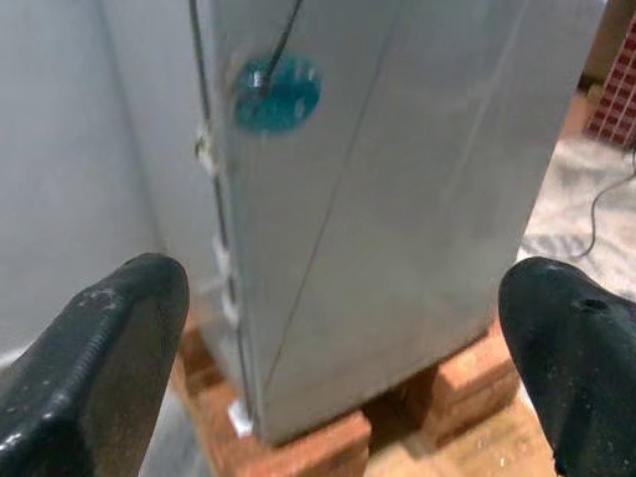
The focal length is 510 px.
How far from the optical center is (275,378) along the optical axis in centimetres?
59.2

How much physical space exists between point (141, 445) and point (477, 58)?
0.463 m

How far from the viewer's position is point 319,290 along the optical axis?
1.734 feet

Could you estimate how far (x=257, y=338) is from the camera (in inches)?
20.89

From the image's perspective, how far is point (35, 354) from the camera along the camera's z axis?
0.063 meters

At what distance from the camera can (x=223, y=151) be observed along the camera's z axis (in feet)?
1.256

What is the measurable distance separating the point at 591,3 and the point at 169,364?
57.9 cm

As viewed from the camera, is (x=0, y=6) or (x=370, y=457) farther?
(x=370, y=457)

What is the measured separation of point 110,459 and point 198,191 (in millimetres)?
447

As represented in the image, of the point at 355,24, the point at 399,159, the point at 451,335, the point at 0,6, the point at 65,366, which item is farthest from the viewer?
the point at 451,335

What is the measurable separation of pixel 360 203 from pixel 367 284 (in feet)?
0.401

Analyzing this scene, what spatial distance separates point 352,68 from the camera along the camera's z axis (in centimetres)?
39.0

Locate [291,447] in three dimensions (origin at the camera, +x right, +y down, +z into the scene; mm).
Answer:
(-37, 297, 696)

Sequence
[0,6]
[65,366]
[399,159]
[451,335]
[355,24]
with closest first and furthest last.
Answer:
[65,366], [355,24], [399,159], [0,6], [451,335]

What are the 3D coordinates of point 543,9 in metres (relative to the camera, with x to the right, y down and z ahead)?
(0.210, -0.213, 0.474)

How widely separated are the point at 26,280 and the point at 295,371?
0.547 m

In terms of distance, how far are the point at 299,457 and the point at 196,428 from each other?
0.979 ft

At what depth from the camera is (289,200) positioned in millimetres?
436

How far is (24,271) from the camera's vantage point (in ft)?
2.772

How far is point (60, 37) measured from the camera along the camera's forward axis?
68.6cm

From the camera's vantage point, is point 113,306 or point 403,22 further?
point 403,22

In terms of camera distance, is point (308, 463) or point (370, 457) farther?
point (370, 457)

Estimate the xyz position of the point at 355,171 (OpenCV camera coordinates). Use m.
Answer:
(0.033, -0.060, 0.455)
